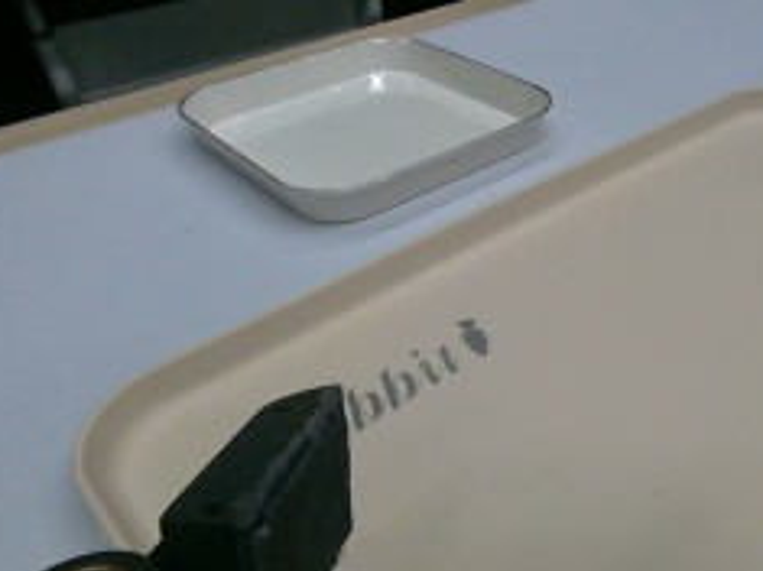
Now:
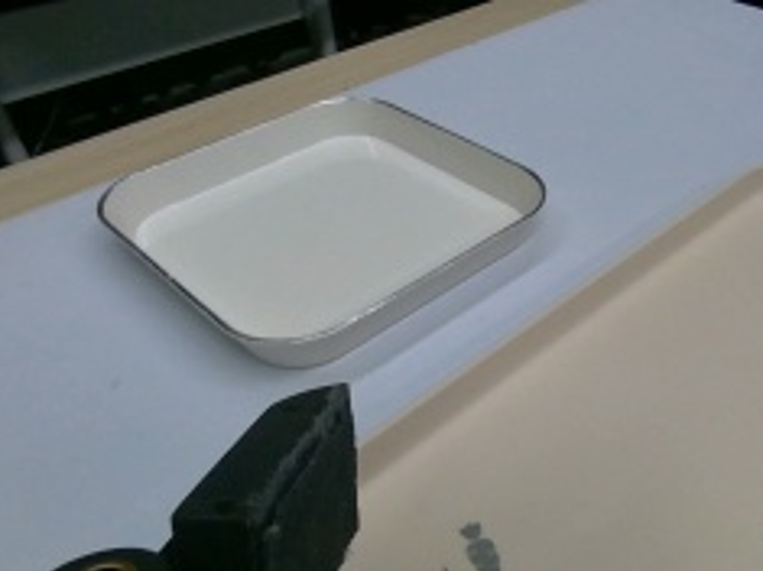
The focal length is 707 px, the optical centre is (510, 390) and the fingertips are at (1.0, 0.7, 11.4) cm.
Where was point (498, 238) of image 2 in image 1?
[504, 133]
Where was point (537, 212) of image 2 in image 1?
[541, 117]
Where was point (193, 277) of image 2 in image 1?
[254, 161]
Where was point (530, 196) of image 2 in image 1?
[538, 106]
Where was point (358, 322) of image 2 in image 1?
[387, 183]
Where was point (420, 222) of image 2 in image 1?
[442, 130]
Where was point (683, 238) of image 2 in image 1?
[668, 140]
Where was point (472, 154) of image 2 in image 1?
[492, 78]
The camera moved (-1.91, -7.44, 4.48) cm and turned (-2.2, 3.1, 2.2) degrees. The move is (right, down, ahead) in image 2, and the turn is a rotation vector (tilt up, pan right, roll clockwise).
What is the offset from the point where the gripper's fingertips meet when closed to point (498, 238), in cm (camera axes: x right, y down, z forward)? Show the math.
Same point in image 1: (504, 133)
Lens distortion: small
Corrected for the turn = (504, 133) rotated by (2.2, -3.1, -2.2) degrees = (455, 102)
Shift in y = 102 - 238 = -136 px
Pixels from centre = 102 - 390 = -288 px
Depth = (focal length * move down - pixels from centre * move ahead) / shift = (707 * (-7.44) - (-288) * 4.48) / (-136) = (-5260.08 - (-1290.24)) / (-136) = -3969.84 / (-136) = 29.2 cm
Right of the camera = (x - centre x) * depth / focal length = (498 - 510) * 29.2 / 707 = -0.5 cm
Down from the camera = (y - centre y) * depth / focal length = (238 - 390) * 29.2 / 707 = -6.3 cm
From the fingertips = (right, down, depth) - fingertips = (-0.5, -6.3, 29.2) - (1.0, 0.7, 11.4) = (-1.5, -7.0, 17.8) cm
Between the fingers? no
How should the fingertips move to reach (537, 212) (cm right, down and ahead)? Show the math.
Same point in image 1: (541, 117)
Lens distortion: small
Corrected for the turn = (541, 117) rotated by (2.2, -3.1, -2.2) degrees = (492, 85)
Shift in y = 85 - 212 = -127 px
Pixels from centre = 85 - 390 = -305 px
Depth = (focal length * move down - pixels from centre * move ahead) / shift = (707 * (-7.44) - (-305) * 4.48) / (-127) = (-5260.08 - (-1366.4)) / (-127) = -3893.68 / (-127) = 30.7 cm
Right of the camera = (x - centre x) * depth / focal length = (537 - 510) * 30.7 / 707 = 1.2 cm
Down from the camera = (y - centre y) * depth / focal length = (212 - 390) * 30.7 / 707 = -7.7 cm
From the fingertips = (right, down, depth) - fingertips = (1.2, -7.7, 30.7) - (1.0, 0.7, 11.4) = (0.2, -8.4, 19.3) cm
Between the fingers? no
